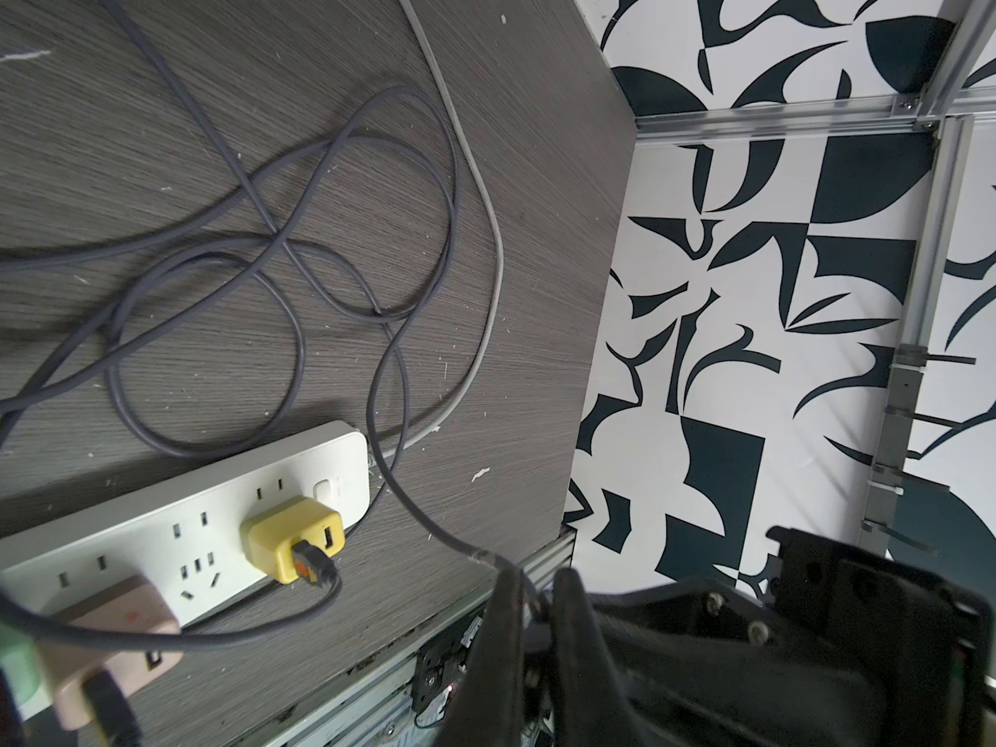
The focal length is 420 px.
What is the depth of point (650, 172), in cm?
80.4
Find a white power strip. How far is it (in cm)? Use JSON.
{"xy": [164, 533], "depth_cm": 21.7}
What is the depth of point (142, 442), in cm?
22.6
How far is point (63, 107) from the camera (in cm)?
18.1
